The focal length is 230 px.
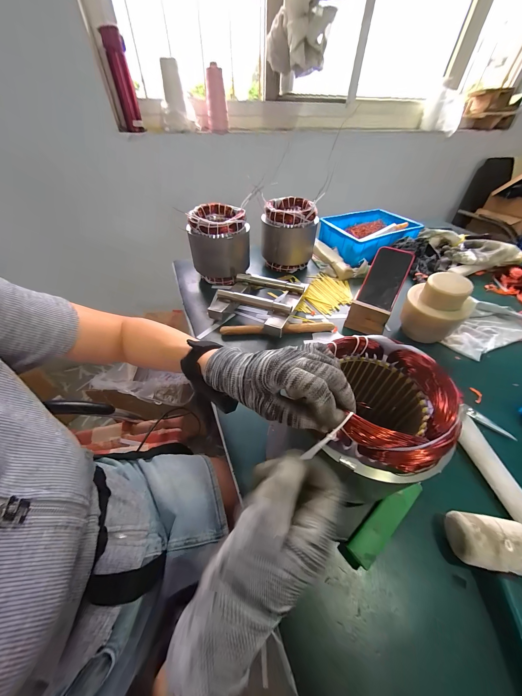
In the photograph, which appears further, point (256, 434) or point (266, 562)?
point (256, 434)

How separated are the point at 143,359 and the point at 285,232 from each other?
0.53 m

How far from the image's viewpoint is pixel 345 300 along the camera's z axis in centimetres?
59.4

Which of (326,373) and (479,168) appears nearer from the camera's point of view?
(326,373)

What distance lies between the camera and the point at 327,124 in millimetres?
1022

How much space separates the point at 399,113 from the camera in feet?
3.56

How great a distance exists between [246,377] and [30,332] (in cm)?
22.8

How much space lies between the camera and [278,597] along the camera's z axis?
13.2cm

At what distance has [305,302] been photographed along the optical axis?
58.8 centimetres

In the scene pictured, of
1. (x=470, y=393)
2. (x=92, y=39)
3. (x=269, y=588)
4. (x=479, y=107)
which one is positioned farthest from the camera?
(x=479, y=107)

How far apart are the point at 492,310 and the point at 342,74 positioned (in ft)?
3.89

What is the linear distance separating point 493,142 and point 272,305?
175.2 cm

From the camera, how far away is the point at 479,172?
134.7cm

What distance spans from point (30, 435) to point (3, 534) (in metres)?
0.07

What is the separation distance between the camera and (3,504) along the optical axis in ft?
0.54

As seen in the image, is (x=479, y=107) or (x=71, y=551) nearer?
(x=71, y=551)

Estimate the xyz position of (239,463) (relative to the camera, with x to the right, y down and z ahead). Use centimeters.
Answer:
(-3.1, 17.1, 34.0)

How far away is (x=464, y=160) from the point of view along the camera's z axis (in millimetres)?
1325

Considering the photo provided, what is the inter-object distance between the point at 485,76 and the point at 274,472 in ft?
7.57

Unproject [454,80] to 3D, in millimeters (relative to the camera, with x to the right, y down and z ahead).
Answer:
(911, -1261, 1086)

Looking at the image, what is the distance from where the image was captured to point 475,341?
493 millimetres

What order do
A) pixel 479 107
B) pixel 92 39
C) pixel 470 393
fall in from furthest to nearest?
pixel 479 107, pixel 92 39, pixel 470 393

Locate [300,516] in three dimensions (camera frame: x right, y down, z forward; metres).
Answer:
(0.028, 0.118, 0.161)
